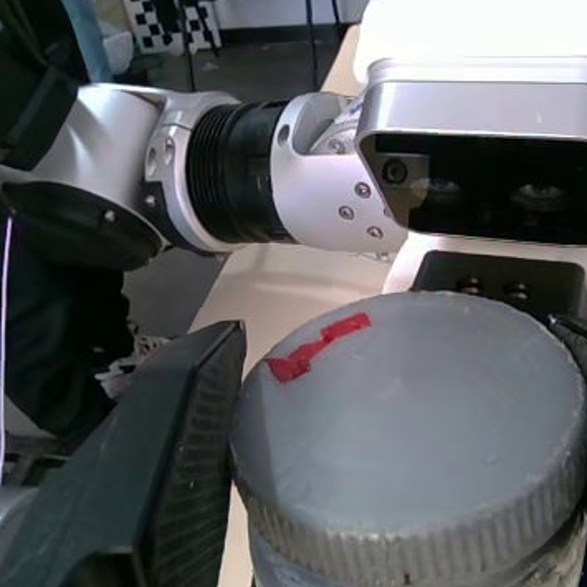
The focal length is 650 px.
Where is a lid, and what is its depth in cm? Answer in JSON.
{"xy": [409, 447], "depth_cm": 7.9}
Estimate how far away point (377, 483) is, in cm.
7.5
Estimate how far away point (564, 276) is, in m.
0.133
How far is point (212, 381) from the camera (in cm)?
8.3
